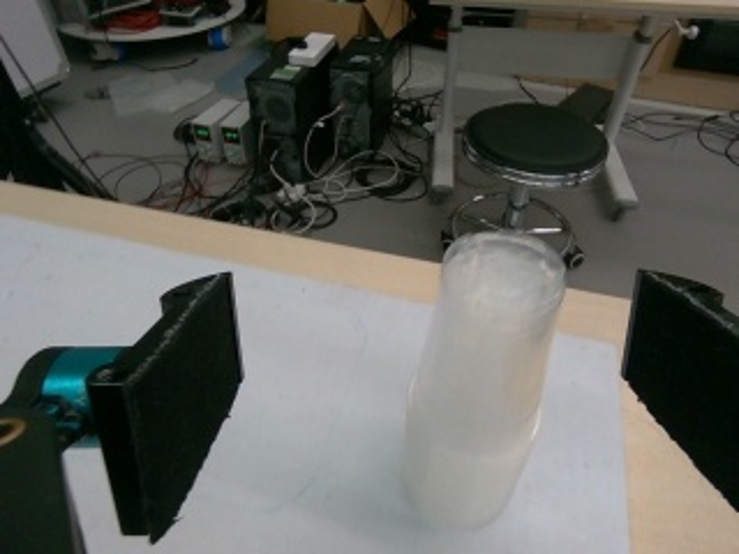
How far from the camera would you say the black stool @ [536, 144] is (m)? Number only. 1.07
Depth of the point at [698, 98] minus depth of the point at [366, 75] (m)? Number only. 0.51
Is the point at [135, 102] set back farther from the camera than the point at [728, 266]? Yes
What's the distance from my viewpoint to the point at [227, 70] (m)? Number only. 2.43
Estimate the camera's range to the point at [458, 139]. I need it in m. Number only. 1.92
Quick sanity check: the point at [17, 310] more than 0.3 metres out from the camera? Yes
